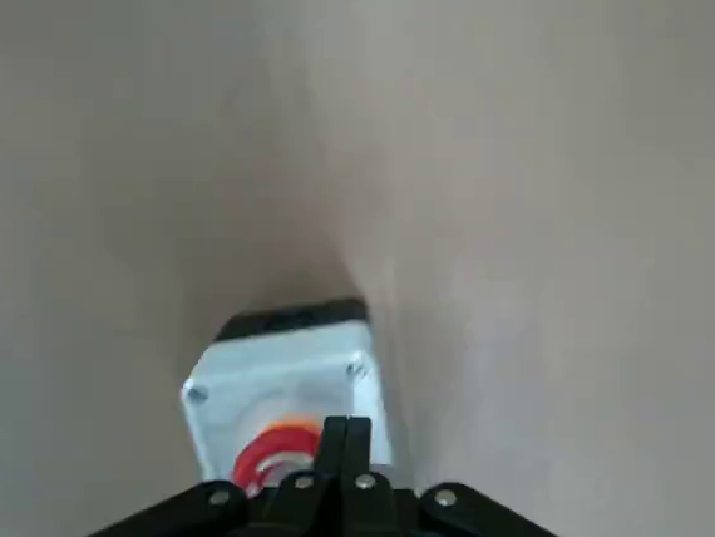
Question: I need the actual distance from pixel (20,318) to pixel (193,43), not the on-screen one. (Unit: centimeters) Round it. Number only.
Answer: 15

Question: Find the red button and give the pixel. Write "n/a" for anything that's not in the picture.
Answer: (274,452)

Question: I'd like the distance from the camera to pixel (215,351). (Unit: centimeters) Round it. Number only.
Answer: 19

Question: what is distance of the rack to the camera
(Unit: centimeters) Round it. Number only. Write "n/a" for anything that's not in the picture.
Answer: n/a

